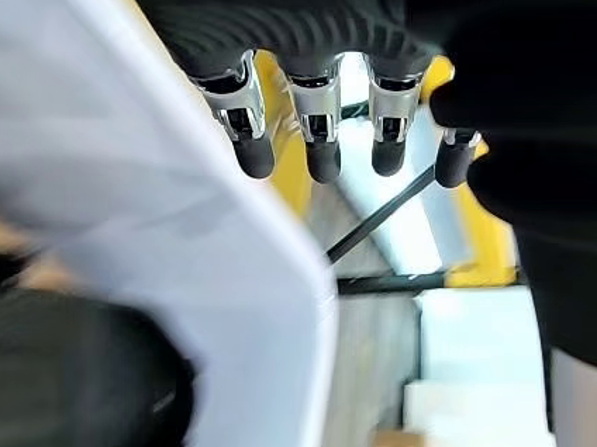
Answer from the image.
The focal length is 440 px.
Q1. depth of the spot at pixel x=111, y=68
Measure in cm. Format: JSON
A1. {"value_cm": 19.3}

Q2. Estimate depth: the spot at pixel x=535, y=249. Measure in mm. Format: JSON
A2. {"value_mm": 61}

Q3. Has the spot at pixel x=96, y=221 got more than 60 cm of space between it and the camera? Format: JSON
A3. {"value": false}

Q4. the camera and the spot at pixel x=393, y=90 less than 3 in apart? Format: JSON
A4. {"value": false}

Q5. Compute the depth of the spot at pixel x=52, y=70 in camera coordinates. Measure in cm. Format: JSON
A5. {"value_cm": 19.8}

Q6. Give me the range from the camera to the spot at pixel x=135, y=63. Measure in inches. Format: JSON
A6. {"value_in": 7.6}

